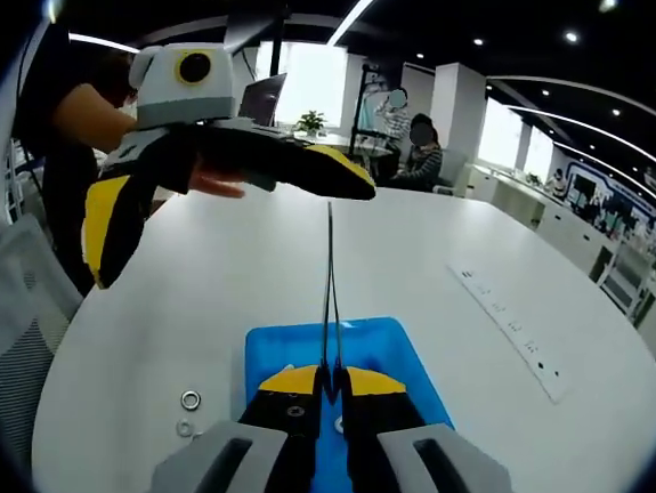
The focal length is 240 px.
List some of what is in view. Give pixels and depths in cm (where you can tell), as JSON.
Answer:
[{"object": "tweezers", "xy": [330, 279]}, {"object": "blue container", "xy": [388, 348], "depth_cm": 18.7}]

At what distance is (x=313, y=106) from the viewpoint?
3.757 m

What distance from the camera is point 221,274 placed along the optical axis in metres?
0.299

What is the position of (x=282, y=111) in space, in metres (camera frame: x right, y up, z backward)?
(-0.809, 2.384, -3.717)

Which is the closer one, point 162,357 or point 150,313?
point 162,357

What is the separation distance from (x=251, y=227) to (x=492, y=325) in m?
0.420

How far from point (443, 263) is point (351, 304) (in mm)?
205

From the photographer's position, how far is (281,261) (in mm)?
339

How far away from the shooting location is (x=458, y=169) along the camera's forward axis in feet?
6.476

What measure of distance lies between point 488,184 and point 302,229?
117.02 inches

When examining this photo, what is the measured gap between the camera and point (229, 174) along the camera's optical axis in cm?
16.9

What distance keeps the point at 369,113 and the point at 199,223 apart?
167.1cm

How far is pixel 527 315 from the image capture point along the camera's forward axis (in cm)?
26.9

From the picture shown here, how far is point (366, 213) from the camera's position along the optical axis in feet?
1.776

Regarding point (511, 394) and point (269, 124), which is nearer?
point (511, 394)

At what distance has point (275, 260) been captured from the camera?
1.114 feet

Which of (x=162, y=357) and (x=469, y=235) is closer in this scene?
(x=162, y=357)

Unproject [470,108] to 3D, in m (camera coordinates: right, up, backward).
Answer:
(2.430, 2.429, -3.139)
